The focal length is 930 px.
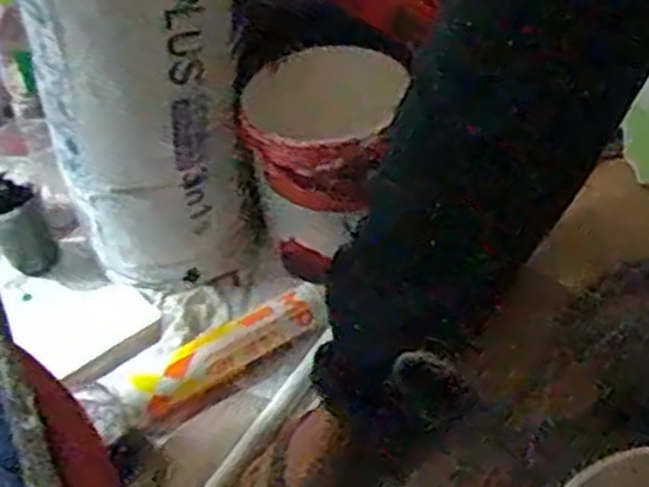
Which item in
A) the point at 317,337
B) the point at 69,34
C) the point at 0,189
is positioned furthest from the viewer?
the point at 0,189

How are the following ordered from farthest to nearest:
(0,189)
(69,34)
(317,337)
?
(0,189) → (317,337) → (69,34)

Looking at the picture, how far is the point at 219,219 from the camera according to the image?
3.100 feet

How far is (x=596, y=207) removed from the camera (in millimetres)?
773

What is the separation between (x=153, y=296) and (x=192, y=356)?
0.126m

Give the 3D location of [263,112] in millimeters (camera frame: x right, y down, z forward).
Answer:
(-60, -130, 928)

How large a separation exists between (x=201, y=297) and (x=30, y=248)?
188 mm

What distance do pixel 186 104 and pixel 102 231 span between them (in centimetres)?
16.4

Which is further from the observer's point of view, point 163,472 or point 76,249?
point 76,249

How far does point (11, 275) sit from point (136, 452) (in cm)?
27.3

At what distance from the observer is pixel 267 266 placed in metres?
0.997

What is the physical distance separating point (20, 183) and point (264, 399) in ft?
1.176

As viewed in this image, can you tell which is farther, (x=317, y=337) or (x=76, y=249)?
(x=76, y=249)

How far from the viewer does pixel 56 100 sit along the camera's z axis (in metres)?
0.816

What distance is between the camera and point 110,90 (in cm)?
84.5

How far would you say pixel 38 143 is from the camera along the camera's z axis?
100.5 cm

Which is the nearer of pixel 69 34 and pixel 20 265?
pixel 69 34

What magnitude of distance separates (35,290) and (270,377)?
0.290m

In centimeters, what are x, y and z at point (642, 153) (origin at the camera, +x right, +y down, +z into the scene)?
(26.6, -7.5, 76.3)

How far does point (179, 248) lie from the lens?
92.6cm

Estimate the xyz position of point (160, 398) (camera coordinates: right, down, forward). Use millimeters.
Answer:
(-145, 138, 833)

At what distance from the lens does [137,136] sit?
2.945ft

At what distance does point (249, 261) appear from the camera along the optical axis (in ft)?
3.237
